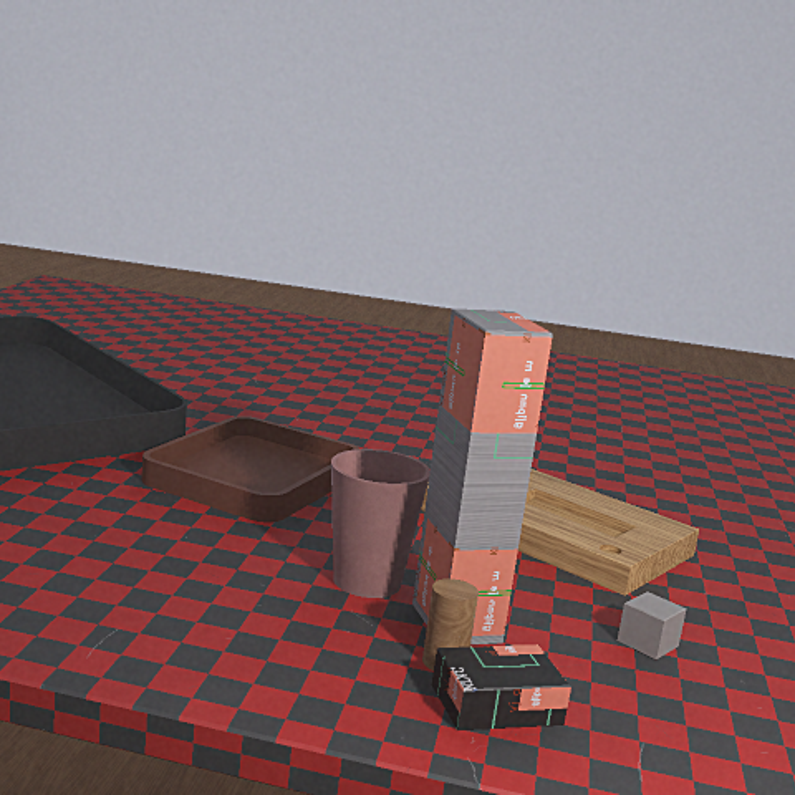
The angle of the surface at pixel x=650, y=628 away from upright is 0°.
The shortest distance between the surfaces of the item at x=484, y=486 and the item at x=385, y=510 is 0.008 metres.
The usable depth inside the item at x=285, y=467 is 0.017 metres.
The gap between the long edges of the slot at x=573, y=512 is 0.036 metres.
